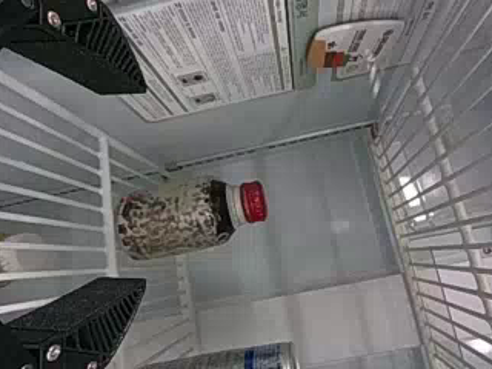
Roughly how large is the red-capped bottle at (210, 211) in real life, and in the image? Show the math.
Actual size ≈ 12.9 cm
Endpoints: (117, 231), (265, 200)
Apparent size = √((265 - 117)² + (231 - 200)²) = 151 px
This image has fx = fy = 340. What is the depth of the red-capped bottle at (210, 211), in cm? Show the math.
Distance = focal length · actual size / apparent size = 340 · 12.9 / 151 = 29.0 cm
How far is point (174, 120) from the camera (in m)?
0.326
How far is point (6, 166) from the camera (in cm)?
34.8
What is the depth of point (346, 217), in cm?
44.1
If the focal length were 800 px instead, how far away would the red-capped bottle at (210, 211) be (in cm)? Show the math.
Distance = focal length · actual size / apparent size = 800 · 12.9 / 151 = 68.3 cm
